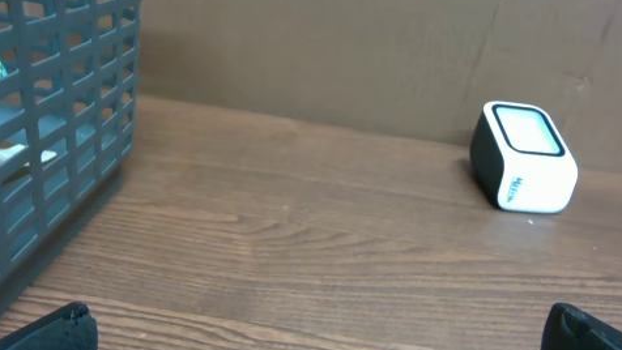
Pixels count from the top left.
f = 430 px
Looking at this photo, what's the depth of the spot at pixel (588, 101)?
About 58.2 centimetres.
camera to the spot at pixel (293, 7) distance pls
About 56.6 centimetres.
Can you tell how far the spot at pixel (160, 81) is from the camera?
About 63.7 centimetres.
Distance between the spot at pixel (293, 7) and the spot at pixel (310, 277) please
About 37.7 centimetres.
